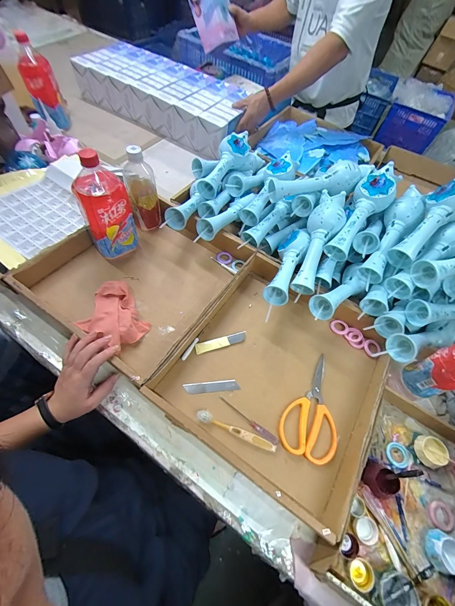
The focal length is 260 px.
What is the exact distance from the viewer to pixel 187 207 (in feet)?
1.958

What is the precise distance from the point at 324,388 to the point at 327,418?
54 mm

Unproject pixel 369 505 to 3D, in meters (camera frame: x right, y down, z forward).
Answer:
(0.216, 0.309, 0.395)

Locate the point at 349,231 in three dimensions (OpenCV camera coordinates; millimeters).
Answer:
(250, -147, 532)

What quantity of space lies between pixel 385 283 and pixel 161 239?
0.508 m

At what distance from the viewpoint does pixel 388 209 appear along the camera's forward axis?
56.1 centimetres

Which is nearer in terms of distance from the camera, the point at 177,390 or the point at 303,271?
the point at 177,390

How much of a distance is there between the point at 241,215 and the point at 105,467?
58.5cm

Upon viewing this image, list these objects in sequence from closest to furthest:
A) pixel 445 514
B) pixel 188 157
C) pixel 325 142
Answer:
pixel 445 514 < pixel 188 157 < pixel 325 142

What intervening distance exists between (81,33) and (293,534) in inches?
65.14

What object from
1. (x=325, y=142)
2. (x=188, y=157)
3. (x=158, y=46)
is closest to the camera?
(x=188, y=157)

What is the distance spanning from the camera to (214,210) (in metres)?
0.616

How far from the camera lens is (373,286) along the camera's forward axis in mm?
534

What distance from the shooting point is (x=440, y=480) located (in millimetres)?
430

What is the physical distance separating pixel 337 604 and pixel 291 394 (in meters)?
0.271

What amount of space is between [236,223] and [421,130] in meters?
1.881

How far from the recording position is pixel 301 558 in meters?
0.366

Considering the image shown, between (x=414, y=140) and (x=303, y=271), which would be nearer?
(x=303, y=271)

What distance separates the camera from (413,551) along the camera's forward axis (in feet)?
1.240

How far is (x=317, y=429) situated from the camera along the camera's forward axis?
1.457ft

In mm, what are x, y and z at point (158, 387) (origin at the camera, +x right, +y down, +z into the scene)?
(-123, 151, 463)

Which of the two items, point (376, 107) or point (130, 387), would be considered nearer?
point (130, 387)

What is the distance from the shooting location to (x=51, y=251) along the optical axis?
528mm
